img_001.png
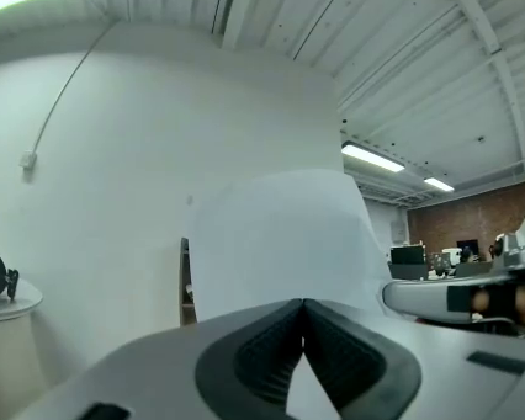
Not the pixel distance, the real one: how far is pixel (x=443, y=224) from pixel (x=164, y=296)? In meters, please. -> 5.773 meters.
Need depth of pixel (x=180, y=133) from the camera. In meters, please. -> 0.998 meters.
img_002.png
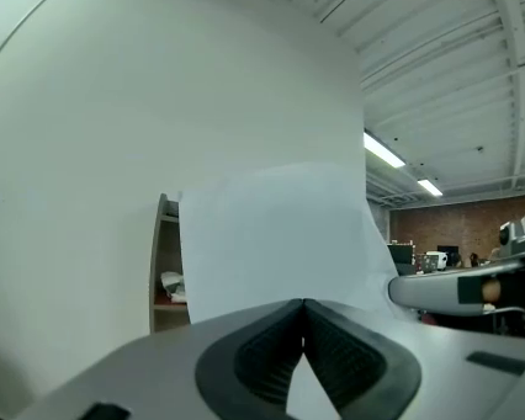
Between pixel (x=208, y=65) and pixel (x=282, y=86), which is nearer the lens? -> Pixel (x=208, y=65).
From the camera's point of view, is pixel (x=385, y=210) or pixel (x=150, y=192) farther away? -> Pixel (x=385, y=210).
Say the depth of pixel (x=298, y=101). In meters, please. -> 0.848 meters.
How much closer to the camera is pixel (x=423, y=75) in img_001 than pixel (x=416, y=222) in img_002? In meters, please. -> 2.851 meters.
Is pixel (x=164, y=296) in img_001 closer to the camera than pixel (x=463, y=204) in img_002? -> Yes.
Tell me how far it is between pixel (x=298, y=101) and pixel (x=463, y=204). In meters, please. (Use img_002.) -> 5.328 meters.
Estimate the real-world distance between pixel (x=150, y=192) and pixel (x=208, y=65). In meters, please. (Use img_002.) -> 0.559 meters.
